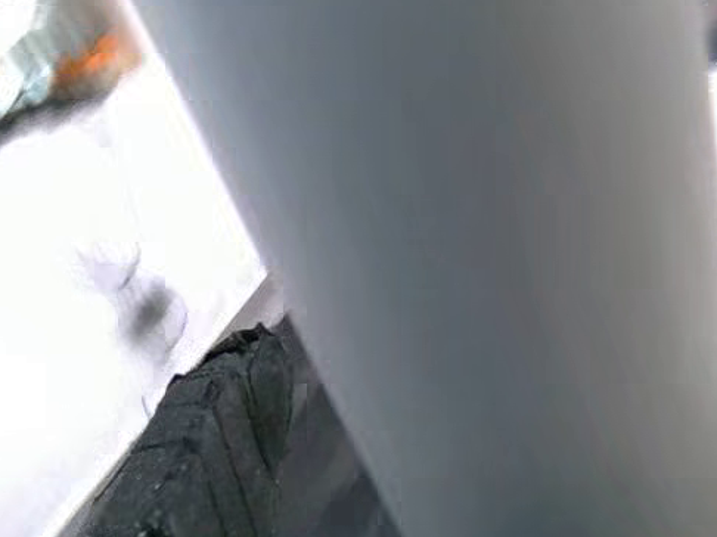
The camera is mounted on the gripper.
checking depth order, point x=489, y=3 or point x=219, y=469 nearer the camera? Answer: Point x=489, y=3
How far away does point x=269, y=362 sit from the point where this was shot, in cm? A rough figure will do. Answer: 9 centimeters
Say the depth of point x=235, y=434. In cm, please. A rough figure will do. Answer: 8 centimeters
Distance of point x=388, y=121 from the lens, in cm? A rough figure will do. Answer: 5 centimeters
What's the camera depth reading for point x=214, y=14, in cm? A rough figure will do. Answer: 5 centimeters
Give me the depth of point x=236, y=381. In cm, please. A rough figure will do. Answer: 8 centimeters
